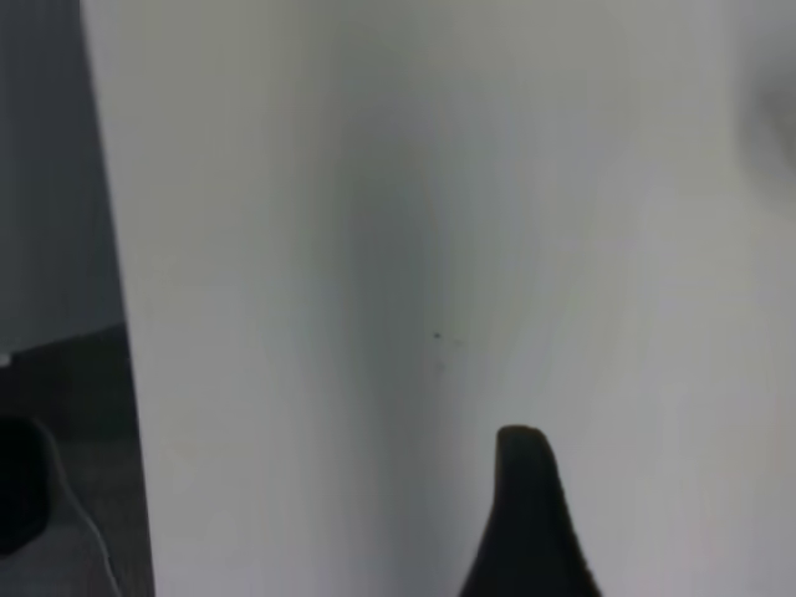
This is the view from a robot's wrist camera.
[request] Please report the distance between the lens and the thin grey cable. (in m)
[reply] 1.513m
